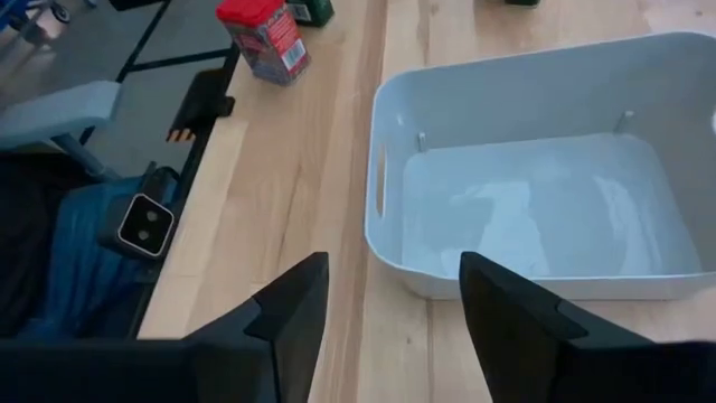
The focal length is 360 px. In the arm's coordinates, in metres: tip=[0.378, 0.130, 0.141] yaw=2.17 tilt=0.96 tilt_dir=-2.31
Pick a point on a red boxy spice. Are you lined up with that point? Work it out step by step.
Red boxy spice: pixel (257, 20)
Spot straight below the gripper: (447, 351)
Offset right in the picture ~ -0.128 m
Offset up in the picture ~ 0.272 m
Picture right, in the arm's axes = (cos(yaw), sin(yaw)) = (cos(2.17), sin(2.17)) = (-0.564, 0.826)
Picture up, in the arm's axes = (-sin(yaw), cos(yaw)) = (-0.826, -0.564)
Move = offset right * picture right + offset up * picture up = -0.128 * (-0.564, 0.826) + 0.272 * (-0.826, -0.564) = (-0.152, -0.259) m
Target = tip + move = (0.378, 0.130) + (-0.152, -0.259) = (0.226, -0.129) m
Length of the move = sqrt((-0.152)**2 + (-0.259)**2) = 0.300 m
Lined up (within 0.02 m)? 0.300 >= 0.02, so no
